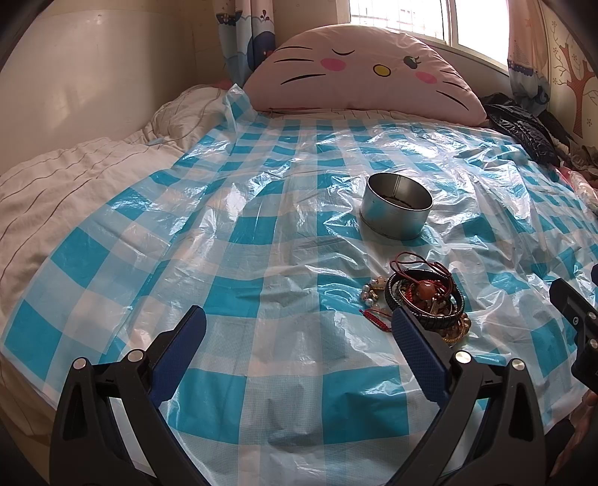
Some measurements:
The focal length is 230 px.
pixel <271, 316> / the round metal tin near <396, 209> distance: 7 inches
the round metal tin near <396, 209> z distance from camera: 10 inches
Euclidean pixel <294, 319>–pixel <175, 194>: 11 inches
camera depth of pixel <188, 218>: 12 inches
